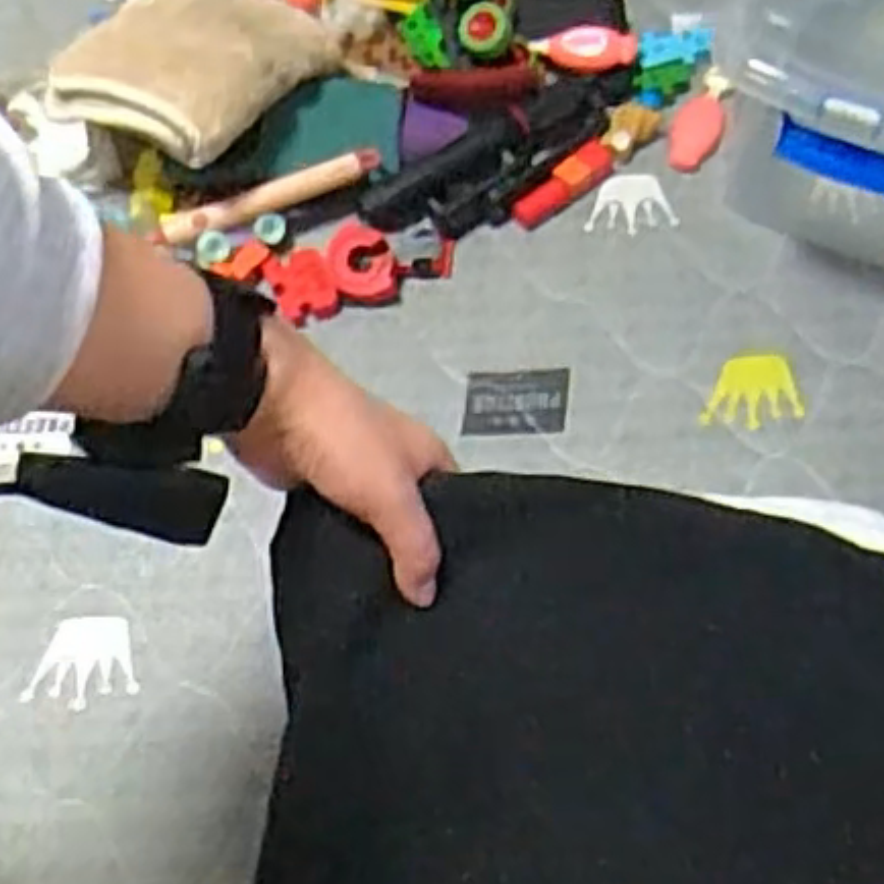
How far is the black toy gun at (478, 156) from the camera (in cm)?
88.4
